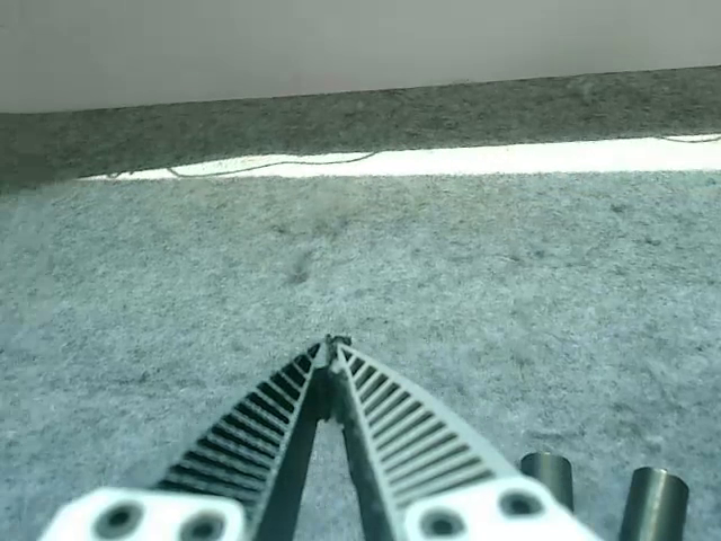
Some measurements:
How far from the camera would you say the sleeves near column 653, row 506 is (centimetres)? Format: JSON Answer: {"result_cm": 17.1}
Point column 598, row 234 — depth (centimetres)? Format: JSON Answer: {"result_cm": 28.5}
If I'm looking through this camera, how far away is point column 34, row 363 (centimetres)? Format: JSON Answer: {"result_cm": 26.2}
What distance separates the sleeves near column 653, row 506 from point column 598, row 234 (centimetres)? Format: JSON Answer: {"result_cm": 15.5}
